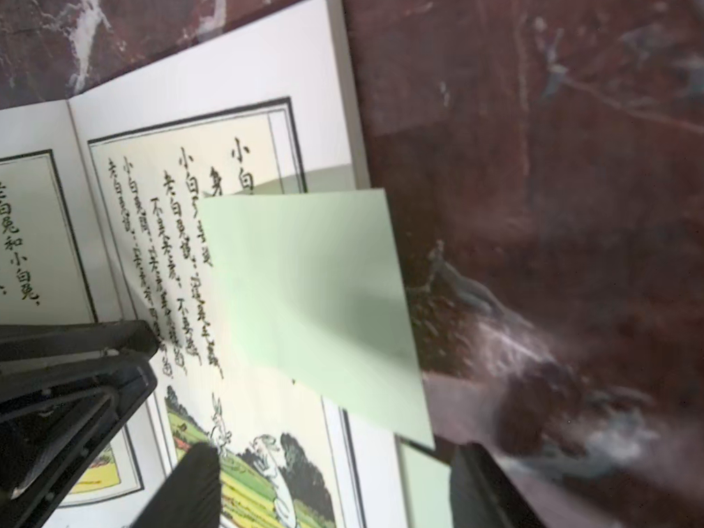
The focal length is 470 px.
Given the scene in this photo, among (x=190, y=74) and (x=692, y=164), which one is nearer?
(x=692, y=164)

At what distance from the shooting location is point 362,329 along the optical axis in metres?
0.116

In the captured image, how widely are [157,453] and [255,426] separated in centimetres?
9.7

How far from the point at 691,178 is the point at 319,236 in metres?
0.073

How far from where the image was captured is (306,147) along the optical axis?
0.109 meters

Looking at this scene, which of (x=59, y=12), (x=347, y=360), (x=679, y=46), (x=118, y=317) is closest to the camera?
(x=679, y=46)

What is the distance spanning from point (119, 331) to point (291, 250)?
111 millimetres

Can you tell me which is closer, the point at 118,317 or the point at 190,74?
the point at 190,74

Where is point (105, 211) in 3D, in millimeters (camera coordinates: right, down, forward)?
(-105, -21, 194)

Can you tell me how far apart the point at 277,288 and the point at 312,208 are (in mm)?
29

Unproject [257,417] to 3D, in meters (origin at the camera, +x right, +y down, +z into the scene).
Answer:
(-0.032, 0.047, 0.165)

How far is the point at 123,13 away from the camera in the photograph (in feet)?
0.482

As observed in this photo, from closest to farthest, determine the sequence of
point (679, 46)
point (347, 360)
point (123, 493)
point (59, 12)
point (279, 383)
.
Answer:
point (679, 46) < point (347, 360) < point (279, 383) < point (59, 12) < point (123, 493)

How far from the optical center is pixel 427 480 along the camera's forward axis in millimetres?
123

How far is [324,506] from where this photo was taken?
156 mm

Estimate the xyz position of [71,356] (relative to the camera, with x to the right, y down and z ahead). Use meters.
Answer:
(-0.115, 0.034, 0.193)

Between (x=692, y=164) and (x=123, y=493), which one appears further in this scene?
(x=123, y=493)

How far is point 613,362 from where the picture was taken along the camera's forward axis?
85mm

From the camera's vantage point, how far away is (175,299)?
17.8cm

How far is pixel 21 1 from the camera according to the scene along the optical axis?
0.646ft

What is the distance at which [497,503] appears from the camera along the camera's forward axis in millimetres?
81

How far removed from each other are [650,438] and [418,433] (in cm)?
4.8

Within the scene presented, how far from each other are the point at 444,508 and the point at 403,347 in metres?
0.041
